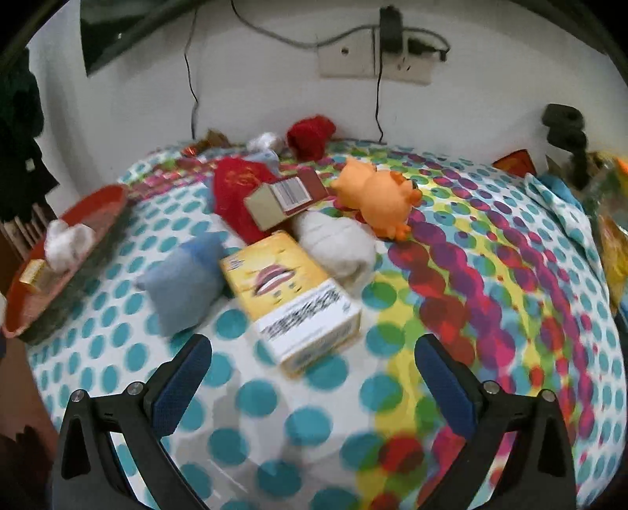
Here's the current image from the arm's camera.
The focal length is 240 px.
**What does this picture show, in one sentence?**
A black two-fingered gripper faces a table where small boxes, bundled fabric items and an orange toy are laid out near a white wall.

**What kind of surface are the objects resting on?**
A table with a polka-dot cloth

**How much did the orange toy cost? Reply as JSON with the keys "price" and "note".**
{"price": null, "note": "The price can't be told from the photo."}

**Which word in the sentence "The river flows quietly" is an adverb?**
Quietly

**Taking depth into account, what's the distance between the small brown box at (285, 198) and the red cloth at (236, 188)?**
60 mm.

**Check which of the larger yellow box at (294, 298) and the dotted cloth at (491, 275) is farther from the camera.**
The dotted cloth.

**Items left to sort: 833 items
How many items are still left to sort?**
There are 833 items left to sort.

